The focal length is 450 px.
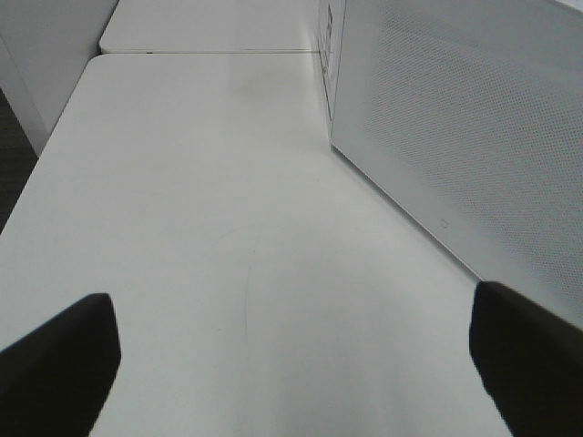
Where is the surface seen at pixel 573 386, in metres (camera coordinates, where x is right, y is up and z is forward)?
(0.051, -0.034, 0.081)

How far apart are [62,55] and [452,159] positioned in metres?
0.514

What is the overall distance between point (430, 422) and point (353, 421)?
5.7 cm

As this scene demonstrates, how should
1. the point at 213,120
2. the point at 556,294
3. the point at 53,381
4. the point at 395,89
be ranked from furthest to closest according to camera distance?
the point at 213,120 → the point at 395,89 → the point at 556,294 → the point at 53,381

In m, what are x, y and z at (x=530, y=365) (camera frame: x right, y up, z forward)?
(0.050, -0.035, 0.095)

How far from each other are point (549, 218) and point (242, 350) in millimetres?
255

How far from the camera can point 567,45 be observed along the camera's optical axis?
26.7cm

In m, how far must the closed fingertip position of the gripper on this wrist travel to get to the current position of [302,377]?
0.261

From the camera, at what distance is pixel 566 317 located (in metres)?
0.344

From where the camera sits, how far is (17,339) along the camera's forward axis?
0.374m

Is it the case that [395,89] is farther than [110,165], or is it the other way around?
[110,165]

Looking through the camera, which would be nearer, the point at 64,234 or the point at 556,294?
the point at 556,294

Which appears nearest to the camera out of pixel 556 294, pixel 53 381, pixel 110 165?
pixel 53 381

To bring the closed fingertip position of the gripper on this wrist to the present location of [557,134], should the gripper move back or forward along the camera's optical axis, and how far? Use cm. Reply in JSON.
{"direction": "forward", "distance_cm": 17.5}

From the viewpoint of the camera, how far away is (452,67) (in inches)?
13.70

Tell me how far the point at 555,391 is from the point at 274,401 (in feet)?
0.948

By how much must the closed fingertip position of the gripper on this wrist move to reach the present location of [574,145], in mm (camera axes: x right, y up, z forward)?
(181, 66, 167)

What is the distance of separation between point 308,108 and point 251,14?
0.286 meters

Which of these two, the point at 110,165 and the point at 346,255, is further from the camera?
the point at 110,165

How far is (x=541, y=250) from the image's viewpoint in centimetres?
34.3

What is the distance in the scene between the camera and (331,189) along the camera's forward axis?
1.641 feet

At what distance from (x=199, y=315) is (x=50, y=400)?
0.311 m

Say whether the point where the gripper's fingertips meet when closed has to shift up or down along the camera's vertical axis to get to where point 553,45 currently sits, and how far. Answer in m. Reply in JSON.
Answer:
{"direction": "up", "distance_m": 0.124}

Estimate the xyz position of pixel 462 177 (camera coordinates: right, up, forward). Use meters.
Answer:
(0.146, 0.019, 0.384)

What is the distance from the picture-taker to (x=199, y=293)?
408 millimetres

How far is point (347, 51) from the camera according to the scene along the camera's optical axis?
0.450 metres

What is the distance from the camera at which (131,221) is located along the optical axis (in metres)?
0.465
